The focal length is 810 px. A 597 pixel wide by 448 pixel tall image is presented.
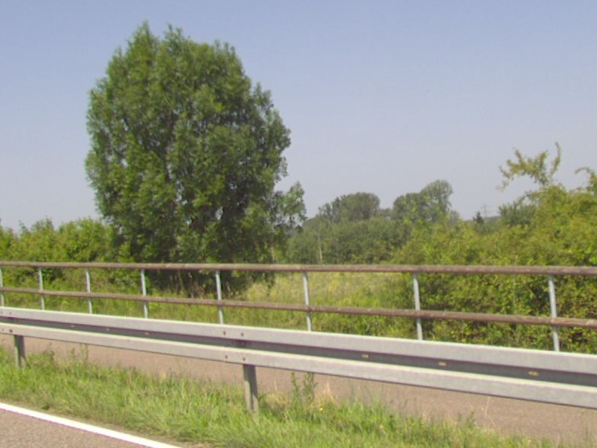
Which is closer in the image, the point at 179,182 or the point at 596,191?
the point at 596,191

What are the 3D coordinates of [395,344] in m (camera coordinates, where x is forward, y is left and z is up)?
(11.50, -1.38, -1.66)

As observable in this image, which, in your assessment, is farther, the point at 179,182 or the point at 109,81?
the point at 179,182

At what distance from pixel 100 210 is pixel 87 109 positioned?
219cm

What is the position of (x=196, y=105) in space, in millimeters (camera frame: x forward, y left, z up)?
(17056, 2144, 2410)

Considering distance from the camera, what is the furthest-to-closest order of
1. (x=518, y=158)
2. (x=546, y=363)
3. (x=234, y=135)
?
(x=234, y=135) > (x=518, y=158) > (x=546, y=363)

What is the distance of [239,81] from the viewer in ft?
60.6

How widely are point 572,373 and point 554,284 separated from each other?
1.37 metres

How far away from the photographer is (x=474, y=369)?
9653mm

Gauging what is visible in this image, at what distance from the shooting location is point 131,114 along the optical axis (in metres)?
17.2

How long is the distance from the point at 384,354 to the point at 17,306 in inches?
458

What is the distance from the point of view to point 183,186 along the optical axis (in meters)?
17.2

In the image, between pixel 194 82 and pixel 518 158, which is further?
pixel 194 82

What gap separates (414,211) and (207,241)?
261 inches

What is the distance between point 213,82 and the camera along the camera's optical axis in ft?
59.0

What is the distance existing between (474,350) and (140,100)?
9.50 m

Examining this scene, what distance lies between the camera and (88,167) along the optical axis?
63.1 feet

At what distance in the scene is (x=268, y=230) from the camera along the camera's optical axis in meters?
18.5

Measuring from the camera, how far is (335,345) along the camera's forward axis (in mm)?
12365

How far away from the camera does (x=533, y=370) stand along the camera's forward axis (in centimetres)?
986

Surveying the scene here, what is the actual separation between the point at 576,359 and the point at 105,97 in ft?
42.2

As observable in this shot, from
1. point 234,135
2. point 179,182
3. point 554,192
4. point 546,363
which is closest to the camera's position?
point 546,363

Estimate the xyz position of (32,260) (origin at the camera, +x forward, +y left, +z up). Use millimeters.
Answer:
(21282, 6889, -935)
